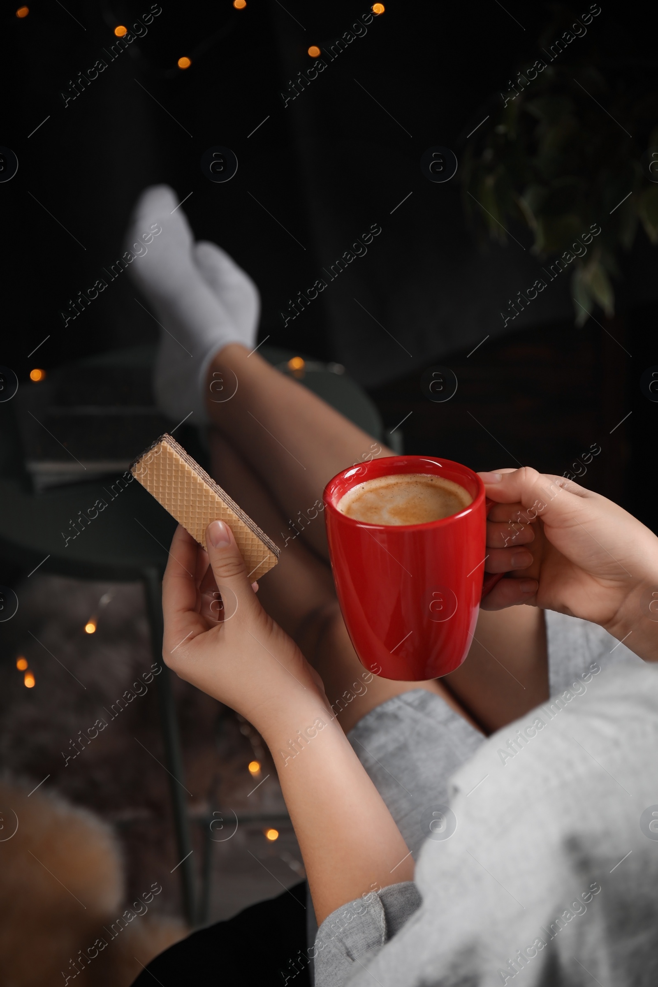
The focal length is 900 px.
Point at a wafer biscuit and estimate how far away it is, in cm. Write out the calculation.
Pixel: (201, 501)
Edge pixels: (144, 452), (274, 565)
Apparent size = sqrt((274 - 144)^2 + (565 - 452)^2) = 172 px
Real size: about 8.3 cm
Depth = focal length * real size / apparent size = 900 * 8.3 / 172 = 43.4 cm
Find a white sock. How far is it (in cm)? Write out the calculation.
Pixel: (187, 300)
Edge pixels: (166, 186), (207, 420)
Apparent size = sqrt((207 - 166)^2 + (420 - 186)^2) = 238 px
Real size: about 23.4 cm
Depth = focal length * real size / apparent size = 900 * 23.4 / 238 = 88.5 cm
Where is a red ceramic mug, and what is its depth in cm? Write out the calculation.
Pixel: (411, 575)
Edge pixels: (401, 456), (416, 679)
Apparent size = sqrt((416 - 401)^2 + (679 - 456)^2) = 224 px
Real size: about 10.6 cm
Depth = focal length * real size / apparent size = 900 * 10.6 / 224 = 42.6 cm
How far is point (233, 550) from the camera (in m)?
0.442
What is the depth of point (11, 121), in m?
0.995
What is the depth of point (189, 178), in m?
1.074
